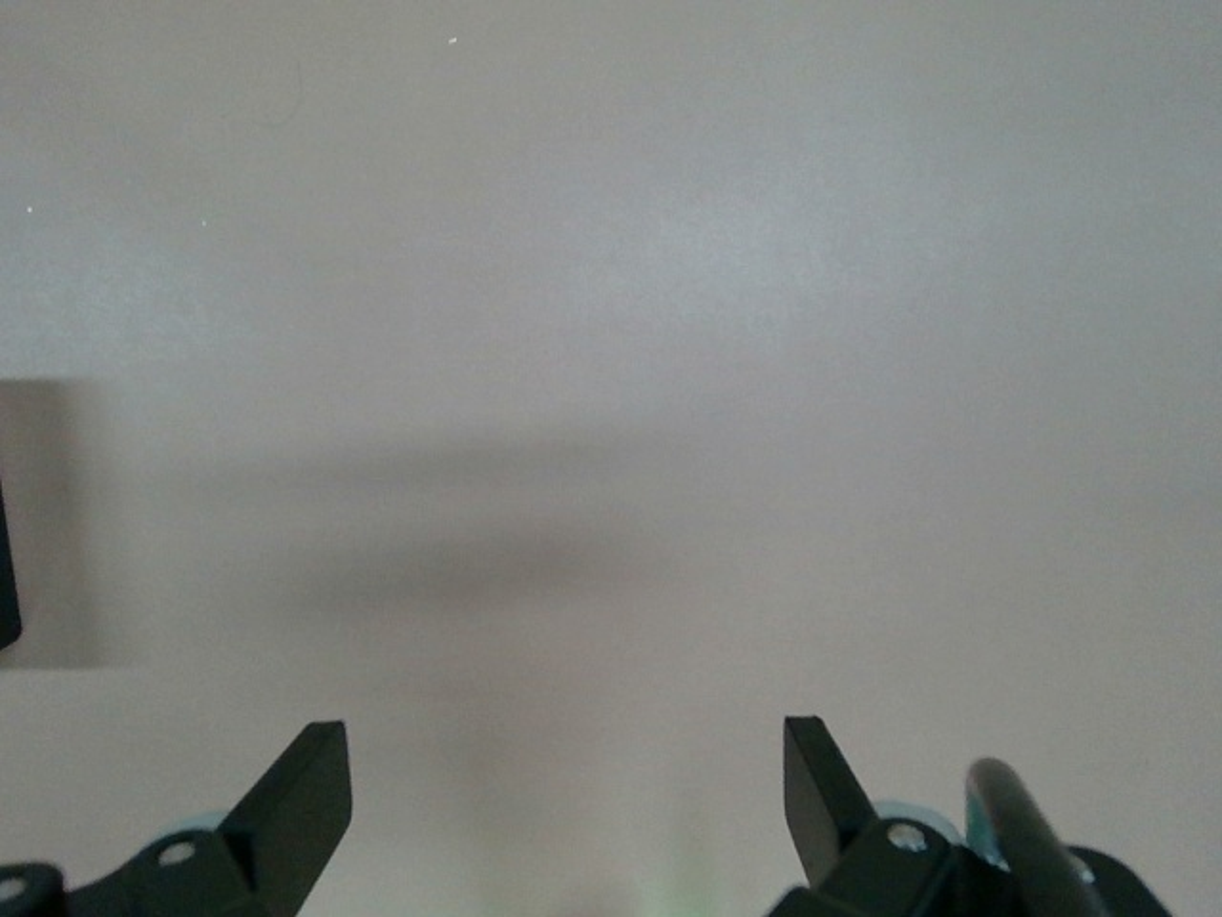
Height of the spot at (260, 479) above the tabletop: 0.000 metres
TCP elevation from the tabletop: 0.440 metres
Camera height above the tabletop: 0.591 metres
